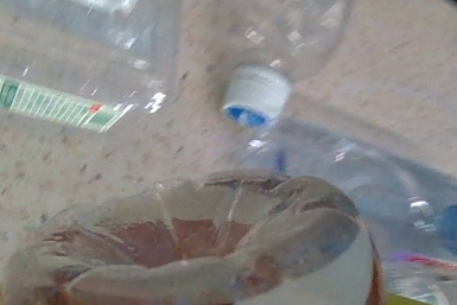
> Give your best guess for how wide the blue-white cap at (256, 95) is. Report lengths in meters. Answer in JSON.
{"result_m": 0.030}
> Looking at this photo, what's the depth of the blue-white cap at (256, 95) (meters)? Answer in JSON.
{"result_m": 0.226}
